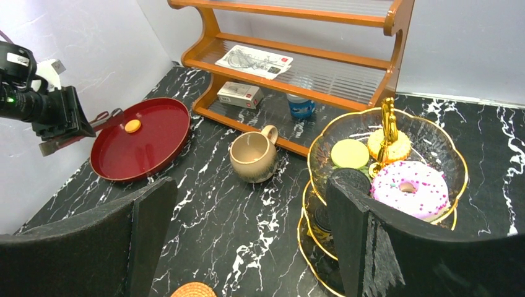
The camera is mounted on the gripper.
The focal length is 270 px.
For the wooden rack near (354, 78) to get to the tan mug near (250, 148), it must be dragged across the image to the left.
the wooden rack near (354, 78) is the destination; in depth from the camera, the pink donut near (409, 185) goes farther
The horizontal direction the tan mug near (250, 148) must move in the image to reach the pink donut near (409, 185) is right.
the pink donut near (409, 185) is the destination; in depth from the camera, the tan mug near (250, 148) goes closer
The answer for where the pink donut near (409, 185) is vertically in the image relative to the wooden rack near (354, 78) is down.
